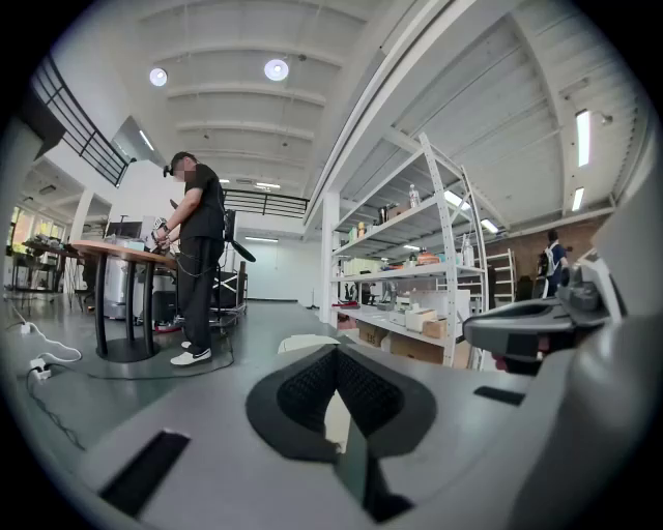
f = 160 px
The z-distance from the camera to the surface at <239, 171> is 539.6 centimeters.
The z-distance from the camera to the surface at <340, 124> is 312.8 centimeters.
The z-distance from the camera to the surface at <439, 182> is 76.4 centimeters.
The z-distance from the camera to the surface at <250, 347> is 123.2 centimeters.
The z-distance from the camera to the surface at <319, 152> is 404.1 centimeters.
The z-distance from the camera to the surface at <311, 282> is 517.5 centimeters.
